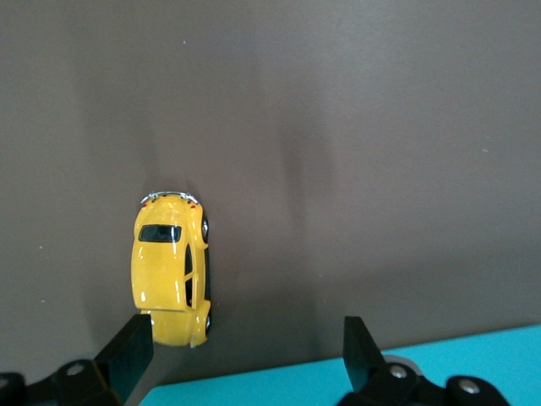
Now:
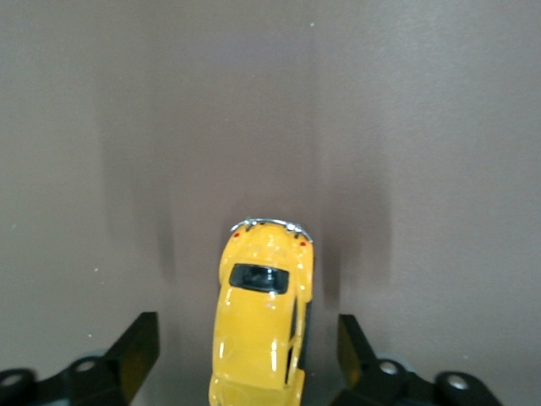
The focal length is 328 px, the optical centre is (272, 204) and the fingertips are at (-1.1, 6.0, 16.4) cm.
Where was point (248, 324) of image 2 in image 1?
[154, 265]
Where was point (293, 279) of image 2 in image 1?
[185, 232]
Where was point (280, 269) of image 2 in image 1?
[175, 226]
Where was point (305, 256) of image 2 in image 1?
[195, 215]
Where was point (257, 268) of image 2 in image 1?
[158, 227]
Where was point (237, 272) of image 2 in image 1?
[144, 231]
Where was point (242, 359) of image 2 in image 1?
[152, 291]
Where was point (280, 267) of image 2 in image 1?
[175, 224]
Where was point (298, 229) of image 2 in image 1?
[189, 196]
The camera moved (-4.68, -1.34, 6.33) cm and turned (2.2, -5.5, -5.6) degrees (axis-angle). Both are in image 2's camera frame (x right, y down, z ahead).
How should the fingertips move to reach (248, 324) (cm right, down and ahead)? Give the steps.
Match in image 1: (154, 265)
Lens distortion: small
Corrected for the turn = (154, 265) rotated by (-2.2, 5.5, 5.6) degrees = (182, 266)
Parallax in x = 182 - 248 = -66 px
Pixels from centre = 182 - 272 = -90 px
Depth = (focal length * move right - pixels from centre * move ahead) / parallax = (328 * (-4.68) - (-90) * 6.33) / (-66) = (-1535.04 - (-569.7)) / (-66) = -965.34 / (-66) = 14.6 cm
Right of the camera = (x - centre x) * depth / focal length = (248 - 272) * 14.6 / 328 = -1.1 cm
Down from the camera = (y - centre y) * depth / focal length = (324 - 204) * 14.6 / 328 = 5.3 cm
From the fingertips = (right, down, depth) - fingertips = (-1.1, 5.3, 14.6) - (-1.1, 6.0, 16.4) = (0.0, -0.7, -1.8) cm
If I closed now, would that point be between the fingertips? yes
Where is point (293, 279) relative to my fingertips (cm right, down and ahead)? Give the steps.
Match in image 1: (185, 232)
Lens distortion: small
Corrected for the turn = (185, 232) rotated by (-2.2, 5.5, 5.6) degrees = (215, 237)
Parallax in x = 215 - 293 = -78 px
Pixels from centre = 215 - 272 = -57 px
Depth = (focal length * move right - pixels from centre * move ahead) / parallax = (328 * (-4.68) - (-57) * 6.33) / (-78) = (-1535.04 - (-360.81)) / (-78) = -1174.23 / (-78) = 15.1 cm
Right of the camera = (x - centre x) * depth / focal length = (293 - 272) * 15.1 / 328 = 1.0 cm
Down from the camera = (y - centre y) * depth / focal length = (279 - 204) * 15.1 / 328 = 3.5 cm
From the fingertips = (right, down, depth) - fingertips = (1.0, 3.5, 15.1) - (-1.1, 6.0, 16.4) = (2.1, -2.5, -1.3) cm
If I closed now, would that point be between the fingertips? no
